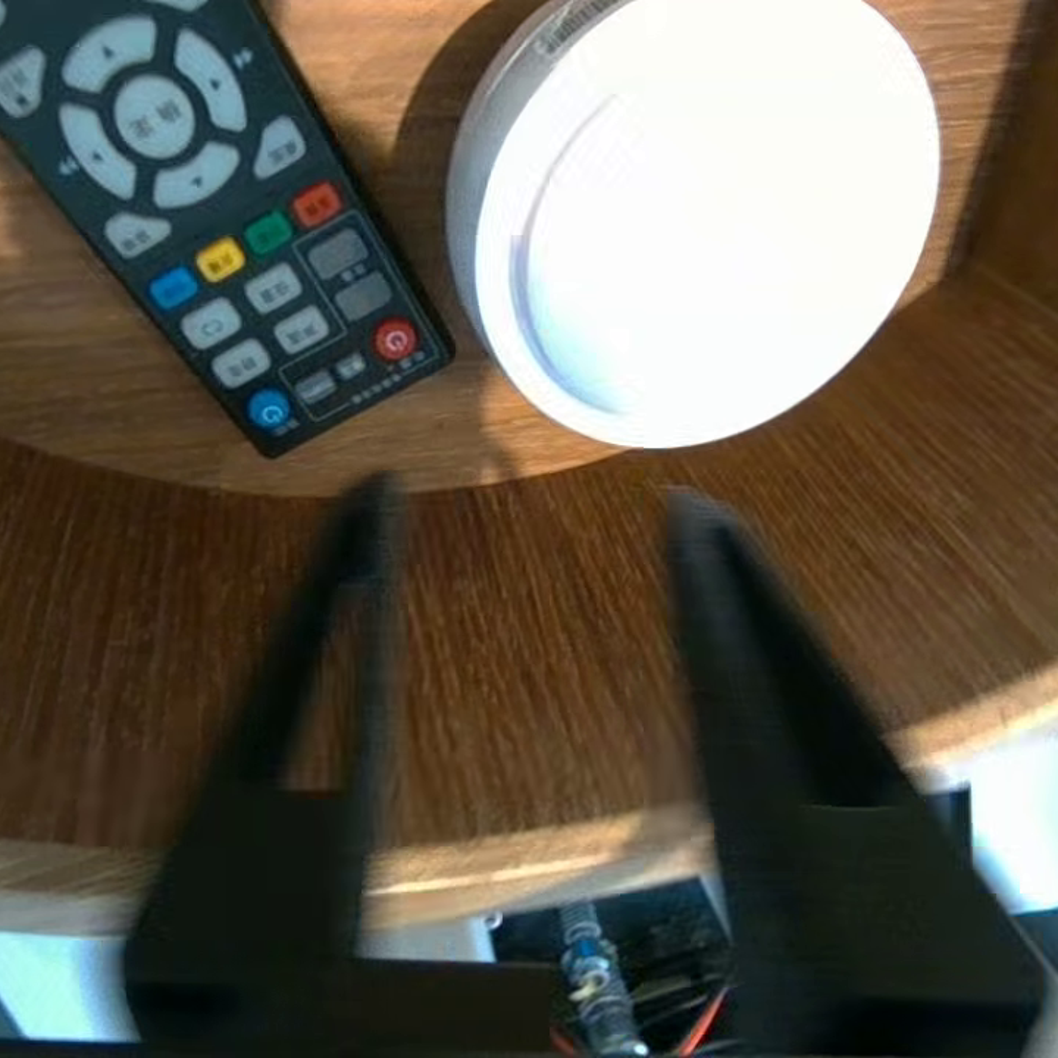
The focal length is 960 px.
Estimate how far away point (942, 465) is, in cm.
20.0
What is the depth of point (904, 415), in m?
0.214
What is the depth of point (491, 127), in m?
0.148
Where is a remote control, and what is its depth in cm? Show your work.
Position in the image: (144, 97)
Endpoints: (93, 245), (299, 78)
Span in pixels = √((299 - 93)² + (245 - 78)²) = 265 px
Actual span ≈ 4.8 cm
Distance from the camera = focal length × actual span / span in pixels = 960 × 4.8 / 265 = 17.4 cm
